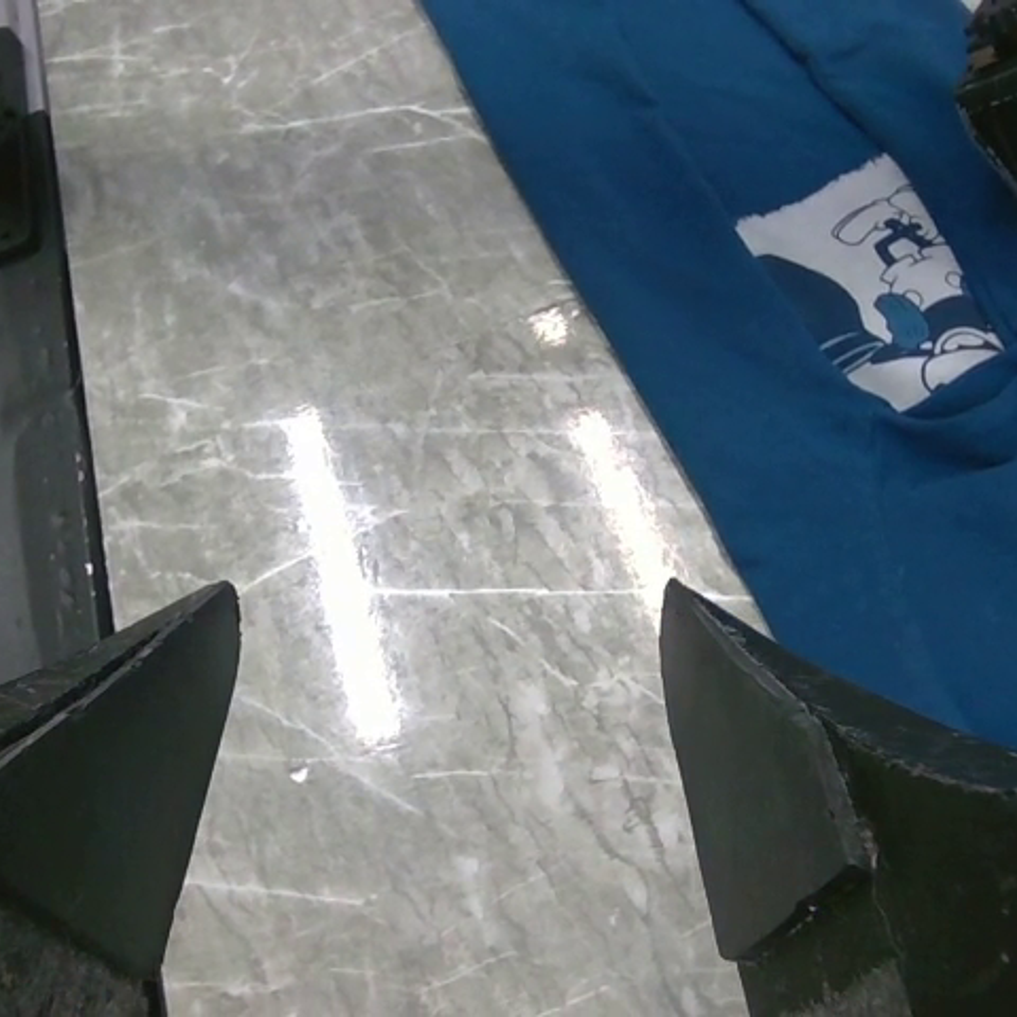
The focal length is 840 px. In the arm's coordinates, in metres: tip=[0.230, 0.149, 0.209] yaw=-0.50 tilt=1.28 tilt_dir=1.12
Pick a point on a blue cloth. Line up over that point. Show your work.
Blue cloth: pixel (884, 376)
Where the gripper would land: (554, 743)
Error right in the image ≈ 0.150 m
Error up in the image ≈ 0.150 m
Image right, in the arm's axes = (cos(yaw), sin(yaw)) = (cos(-0.50), sin(-0.50)) = (0.878, -0.479)
Image up, in the arm's axes = (-sin(yaw), cos(yaw)) = (0.479, 0.878)
Move = error right × image right + error up × image up = 0.150 × (0.878, -0.479) + 0.150 × (0.479, 0.878) = (0.204, 0.060) m
New position = tip + move = (0.230, 0.149) + (0.204, 0.060) = (0.434, 0.209) m
Length of the move = √(0.204² + 0.060²) = 0.213 m
Lined up before the move (within 0.02 m)? 0.213 ≥ 0.02, so no
